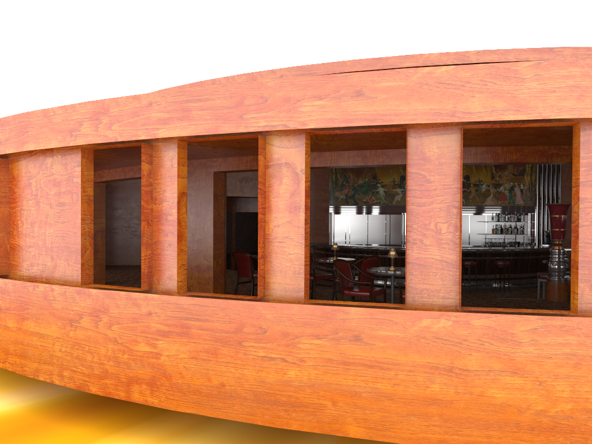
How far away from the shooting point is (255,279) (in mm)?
11464

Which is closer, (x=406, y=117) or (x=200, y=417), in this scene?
(x=406, y=117)

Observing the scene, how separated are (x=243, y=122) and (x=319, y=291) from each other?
564cm

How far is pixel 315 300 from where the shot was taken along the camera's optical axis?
4.41 metres

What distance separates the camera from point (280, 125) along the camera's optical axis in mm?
4321

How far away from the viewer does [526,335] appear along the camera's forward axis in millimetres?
3851

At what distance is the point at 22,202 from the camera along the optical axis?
244 inches

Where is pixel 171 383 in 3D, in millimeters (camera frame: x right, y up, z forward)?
(-1149, -1431, 4748)

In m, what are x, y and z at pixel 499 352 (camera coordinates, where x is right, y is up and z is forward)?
(1.55, -0.94, 3.89)

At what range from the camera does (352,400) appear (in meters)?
4.17

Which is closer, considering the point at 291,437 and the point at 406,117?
the point at 406,117

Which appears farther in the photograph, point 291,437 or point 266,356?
point 291,437

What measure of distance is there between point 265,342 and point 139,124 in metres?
2.37

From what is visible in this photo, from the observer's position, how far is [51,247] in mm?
5858

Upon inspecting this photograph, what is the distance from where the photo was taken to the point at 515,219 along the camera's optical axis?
612 inches

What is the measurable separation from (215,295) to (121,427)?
79.5 inches

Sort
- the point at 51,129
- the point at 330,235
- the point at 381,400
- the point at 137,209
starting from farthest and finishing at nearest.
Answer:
the point at 330,235, the point at 137,209, the point at 51,129, the point at 381,400

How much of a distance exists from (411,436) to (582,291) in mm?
1745

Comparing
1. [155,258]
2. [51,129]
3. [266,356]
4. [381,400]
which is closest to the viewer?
[381,400]

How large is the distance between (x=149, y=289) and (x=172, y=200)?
93 centimetres

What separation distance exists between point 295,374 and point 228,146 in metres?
3.30

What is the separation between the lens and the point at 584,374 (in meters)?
3.78

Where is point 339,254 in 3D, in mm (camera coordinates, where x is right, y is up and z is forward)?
(1215, -721, 14462)
